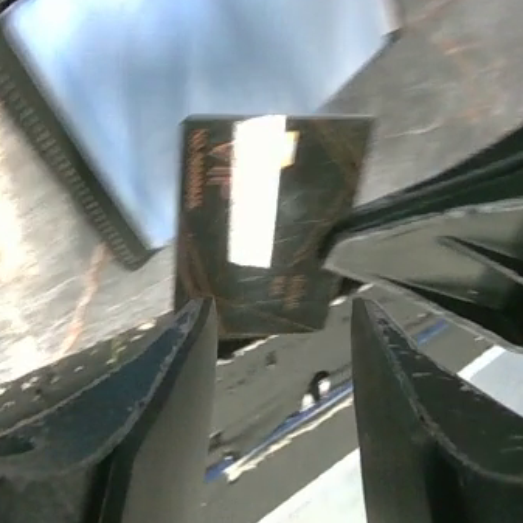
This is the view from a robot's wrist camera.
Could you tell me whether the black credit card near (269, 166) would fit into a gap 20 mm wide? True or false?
False
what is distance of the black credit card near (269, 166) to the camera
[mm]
191
